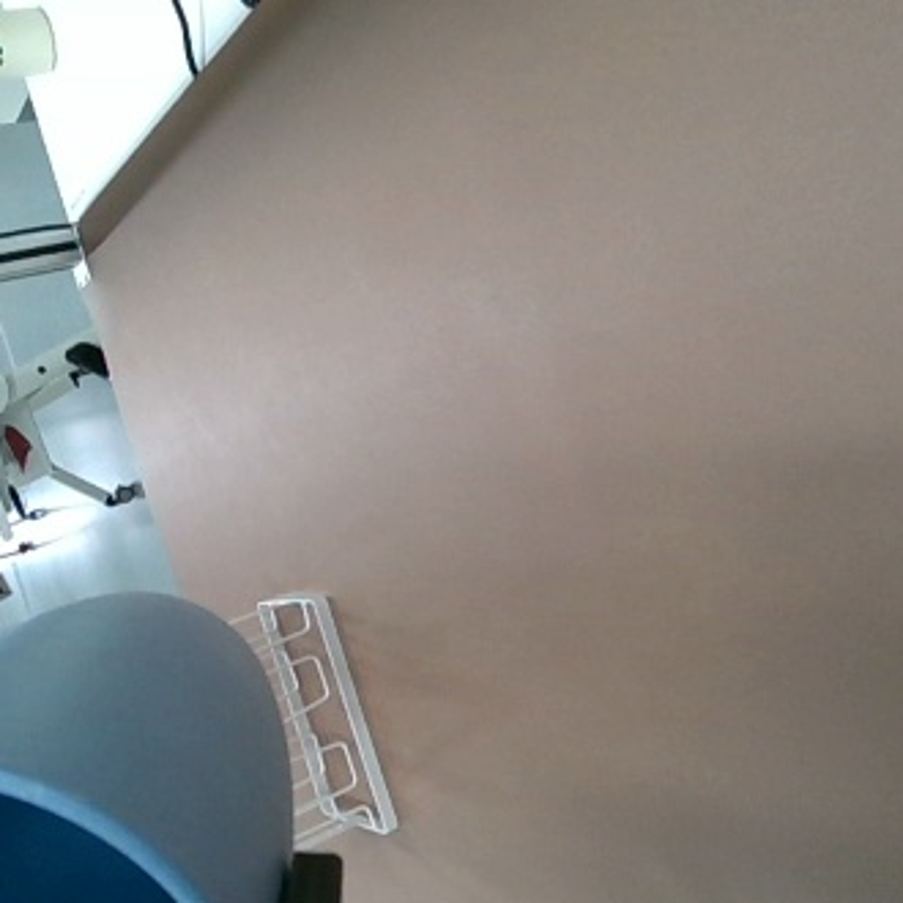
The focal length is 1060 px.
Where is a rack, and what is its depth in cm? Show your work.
Pixel: (288, 630)
Edge pixels: (280, 598), (346, 830)
Apparent size = sqrt((346 - 280)**2 + (830 - 598)**2) = 241 px
Real size ~ 24.7 cm
Depth = focal length * real size / apparent size = 1060 * 24.7 / 241 = 108.6 cm
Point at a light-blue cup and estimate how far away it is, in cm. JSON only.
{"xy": [64, 803], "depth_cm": 11.3}
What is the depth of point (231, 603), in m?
1.174
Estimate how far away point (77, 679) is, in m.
0.139
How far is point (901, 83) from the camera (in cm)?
40.0
